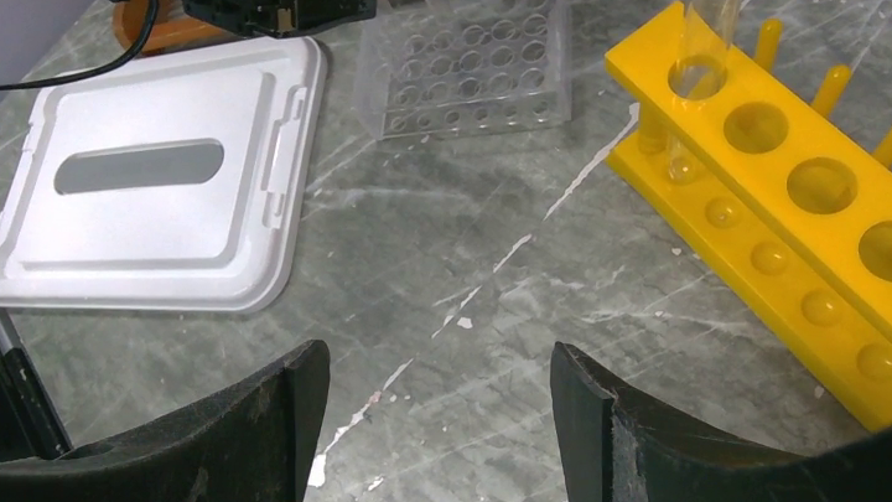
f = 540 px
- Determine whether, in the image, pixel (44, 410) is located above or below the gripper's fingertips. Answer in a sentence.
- In the image, pixel (44, 410) is below the gripper's fingertips.
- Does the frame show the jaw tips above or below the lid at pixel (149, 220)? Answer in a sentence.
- In the frame, the jaw tips are below the lid at pixel (149, 220).
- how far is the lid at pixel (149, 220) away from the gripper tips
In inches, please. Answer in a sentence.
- It measures 13.2 inches.
